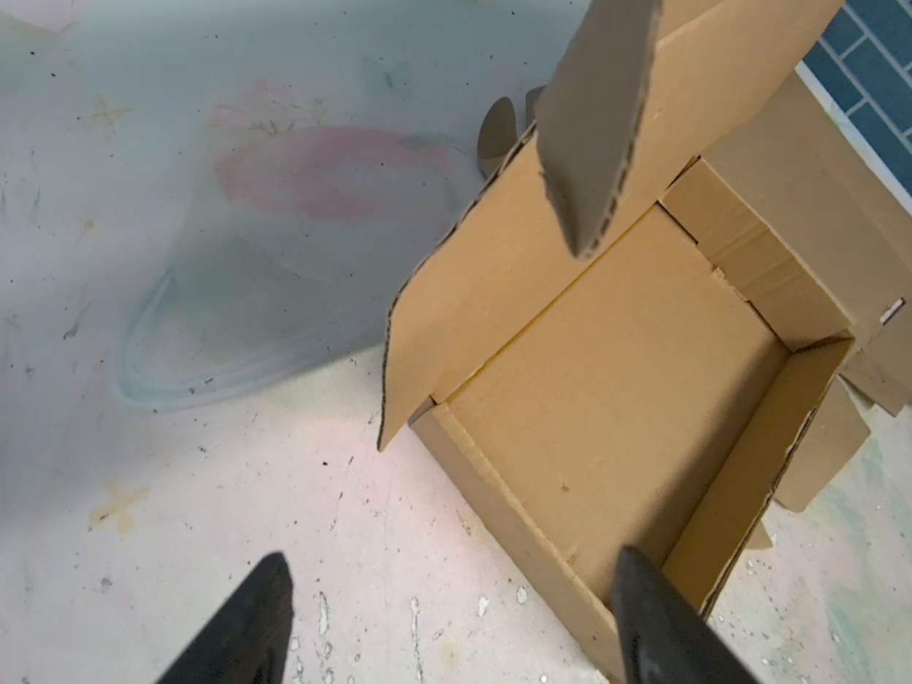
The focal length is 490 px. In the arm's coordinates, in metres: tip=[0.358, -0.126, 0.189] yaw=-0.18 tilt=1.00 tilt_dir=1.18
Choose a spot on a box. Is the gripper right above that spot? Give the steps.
Box: pixel (606, 396)
Where the gripper would land: (328, 574)
Gap right in the image: about 0.174 m
Gap up in the image: about 0.097 m
Image right, in the arm's axes = (cos(yaw), sin(yaw)) = (cos(-0.18), sin(-0.18)) = (0.984, -0.179)
Image up, in the arm's axes = (-sin(yaw), cos(yaw)) = (0.179, 0.984)
Move = gap right * image right + gap up * image up = 0.174 * (0.984, -0.179) + 0.097 * (0.179, 0.984) = (0.189, 0.064) m
Target = tip + move = (0.358, -0.126) + (0.189, 0.064) = (0.547, -0.062) m
Distance to move = sqrt(0.189^2 + 0.064^2) = 0.200 m
Lined up (within 0.02 m)? 0.200 >= 0.02, so no
